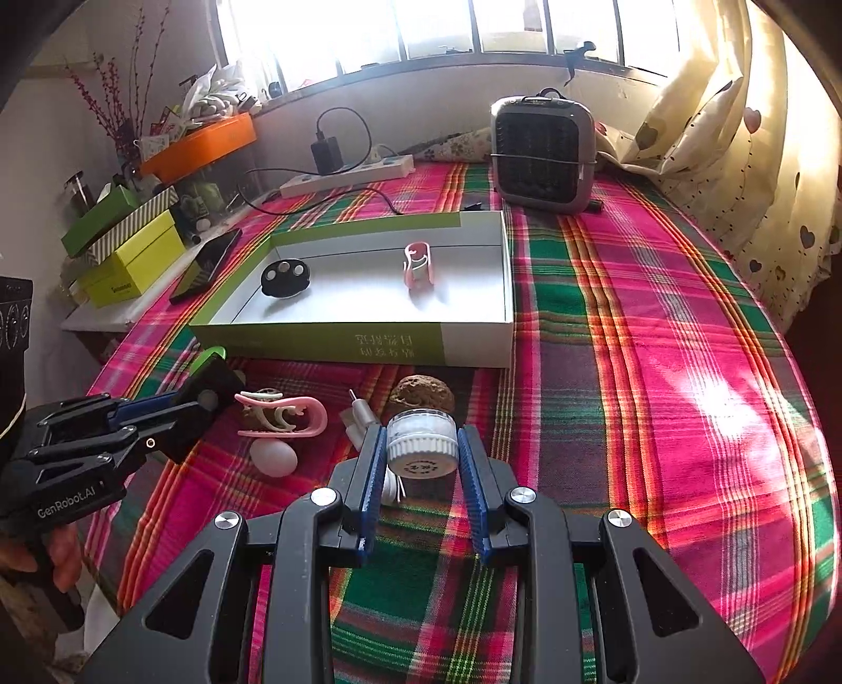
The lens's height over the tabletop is 147 mm.
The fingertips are 29 mm off the tabletop.
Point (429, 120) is 84 mm above the tabletop.
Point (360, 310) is 0 mm above the tabletop.
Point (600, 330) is 0 mm above the tabletop.
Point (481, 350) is 17 mm above the tabletop.
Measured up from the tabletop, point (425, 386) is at 27 mm.
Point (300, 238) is 27 mm above the tabletop.
